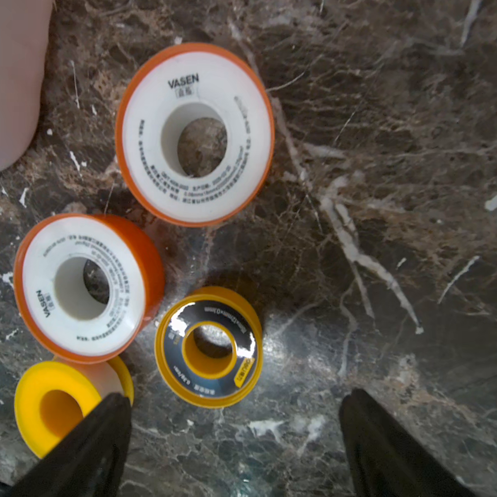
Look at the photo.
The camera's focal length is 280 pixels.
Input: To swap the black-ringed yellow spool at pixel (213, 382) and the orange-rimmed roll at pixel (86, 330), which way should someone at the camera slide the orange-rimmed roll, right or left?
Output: right
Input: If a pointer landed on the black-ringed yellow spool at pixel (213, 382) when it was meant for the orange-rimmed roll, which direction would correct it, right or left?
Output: left
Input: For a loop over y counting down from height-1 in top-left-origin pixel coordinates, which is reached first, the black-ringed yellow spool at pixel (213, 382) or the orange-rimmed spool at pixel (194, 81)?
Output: the black-ringed yellow spool
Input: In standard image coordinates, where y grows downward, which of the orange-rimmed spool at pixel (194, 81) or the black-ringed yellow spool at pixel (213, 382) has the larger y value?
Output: the black-ringed yellow spool
